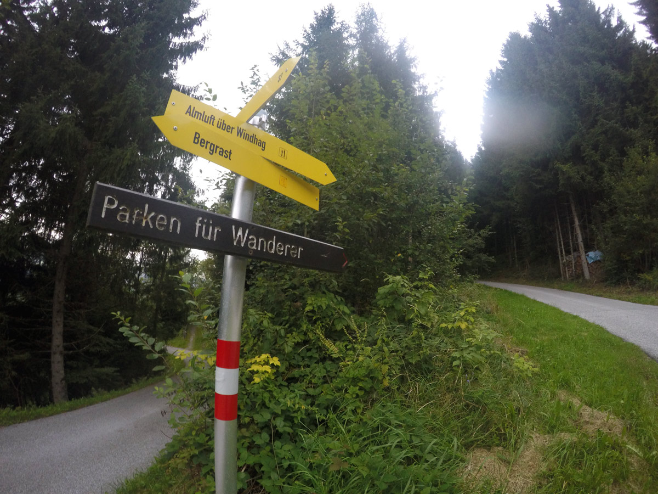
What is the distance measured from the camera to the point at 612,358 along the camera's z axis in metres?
4.90

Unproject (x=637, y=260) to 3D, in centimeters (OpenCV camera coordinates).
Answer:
(1240, 56, 1591)

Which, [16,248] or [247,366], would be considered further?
[16,248]

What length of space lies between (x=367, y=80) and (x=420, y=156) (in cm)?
125

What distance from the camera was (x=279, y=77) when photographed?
2.13 metres

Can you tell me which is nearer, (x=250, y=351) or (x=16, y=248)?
(x=250, y=351)

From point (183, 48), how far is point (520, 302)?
1122cm

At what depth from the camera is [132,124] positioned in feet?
30.5

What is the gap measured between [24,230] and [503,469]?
32.2 feet

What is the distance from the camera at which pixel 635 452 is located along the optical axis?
2721mm

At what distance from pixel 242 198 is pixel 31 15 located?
10.7 meters

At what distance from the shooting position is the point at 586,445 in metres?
2.72

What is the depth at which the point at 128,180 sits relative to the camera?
895cm

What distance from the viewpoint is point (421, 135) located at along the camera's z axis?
6.34 m

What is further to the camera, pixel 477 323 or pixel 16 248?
pixel 16 248

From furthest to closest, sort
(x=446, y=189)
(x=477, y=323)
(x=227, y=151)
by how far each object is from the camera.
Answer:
1. (x=446, y=189)
2. (x=477, y=323)
3. (x=227, y=151)

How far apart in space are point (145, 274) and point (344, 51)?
9.34m

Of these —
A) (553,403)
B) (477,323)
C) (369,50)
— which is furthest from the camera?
(369,50)

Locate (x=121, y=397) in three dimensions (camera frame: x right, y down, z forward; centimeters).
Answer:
(-482, 350, 920)

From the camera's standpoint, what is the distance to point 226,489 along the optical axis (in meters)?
1.84

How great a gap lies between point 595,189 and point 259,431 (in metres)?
21.0

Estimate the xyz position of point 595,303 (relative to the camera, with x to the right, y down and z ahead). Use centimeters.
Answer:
(746, 159, 1107)

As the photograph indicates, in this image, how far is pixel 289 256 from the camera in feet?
7.07
